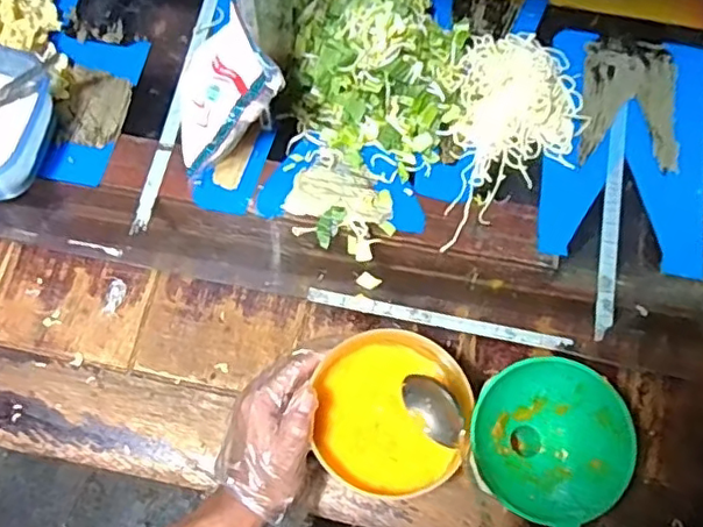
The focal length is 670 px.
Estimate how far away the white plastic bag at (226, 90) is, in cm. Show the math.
Edge pixels: (274, 63), (187, 174)
True size: about 10.5 cm
Size in pixels = sqrt((274 - 187)^2 + (174 - 63)^2) = 141 px
Distance = focal length * true size / size in pixels = 670 * 10.5 / 141 = 49.9 cm
